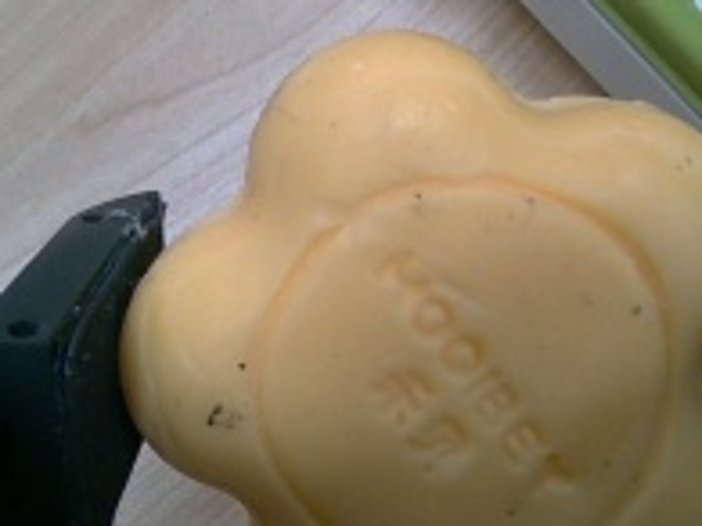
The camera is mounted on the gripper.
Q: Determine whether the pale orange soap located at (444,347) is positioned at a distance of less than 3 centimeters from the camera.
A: no
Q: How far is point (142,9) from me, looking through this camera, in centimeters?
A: 16.2 centimeters
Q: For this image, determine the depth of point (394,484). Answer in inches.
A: 2.7 inches
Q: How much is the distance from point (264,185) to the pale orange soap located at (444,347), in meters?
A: 0.022 meters
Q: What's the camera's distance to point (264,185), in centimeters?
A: 7.1 centimeters
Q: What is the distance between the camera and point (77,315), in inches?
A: 2.8 inches
